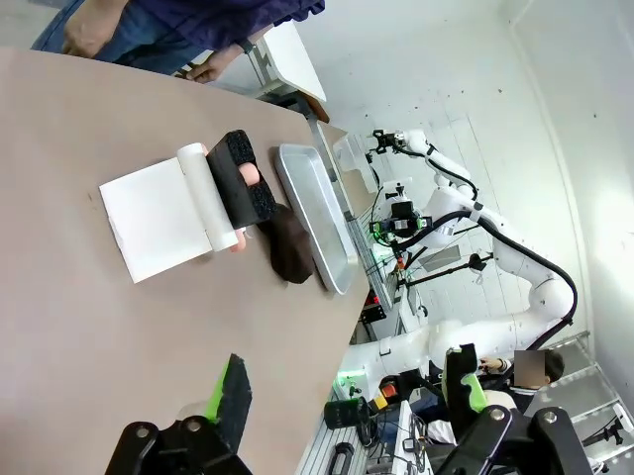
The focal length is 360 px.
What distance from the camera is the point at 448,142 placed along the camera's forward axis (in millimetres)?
3448

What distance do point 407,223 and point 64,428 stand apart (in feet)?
2.902

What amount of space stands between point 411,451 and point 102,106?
1.282 m

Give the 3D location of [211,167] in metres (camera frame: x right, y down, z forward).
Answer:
(-0.102, -0.073, 0.333)

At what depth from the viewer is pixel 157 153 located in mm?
402

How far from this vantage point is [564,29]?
203.5cm

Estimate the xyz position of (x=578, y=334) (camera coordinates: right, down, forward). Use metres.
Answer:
(3.156, 1.114, 3.439)

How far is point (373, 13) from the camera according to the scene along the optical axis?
2.910 meters

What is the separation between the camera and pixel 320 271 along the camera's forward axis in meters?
0.770

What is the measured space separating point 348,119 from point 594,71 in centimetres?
253.6

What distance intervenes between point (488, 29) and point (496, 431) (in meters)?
4.079

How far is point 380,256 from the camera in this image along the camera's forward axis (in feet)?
7.148

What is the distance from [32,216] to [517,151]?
3890mm

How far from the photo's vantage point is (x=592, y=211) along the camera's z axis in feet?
9.051

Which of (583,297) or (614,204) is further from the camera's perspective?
(583,297)

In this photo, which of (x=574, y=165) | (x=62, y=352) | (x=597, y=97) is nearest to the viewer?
(x=62, y=352)

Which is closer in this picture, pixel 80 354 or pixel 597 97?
pixel 80 354

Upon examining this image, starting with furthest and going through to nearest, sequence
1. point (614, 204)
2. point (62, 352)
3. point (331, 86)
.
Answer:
point (331, 86) > point (614, 204) > point (62, 352)

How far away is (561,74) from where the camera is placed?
243.3cm

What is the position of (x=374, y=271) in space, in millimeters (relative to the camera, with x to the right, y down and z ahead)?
(351, 174, 2153)

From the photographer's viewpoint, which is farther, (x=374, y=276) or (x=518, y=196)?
(x=518, y=196)

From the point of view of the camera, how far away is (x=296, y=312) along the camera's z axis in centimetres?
62.2

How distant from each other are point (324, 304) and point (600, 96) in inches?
110.91
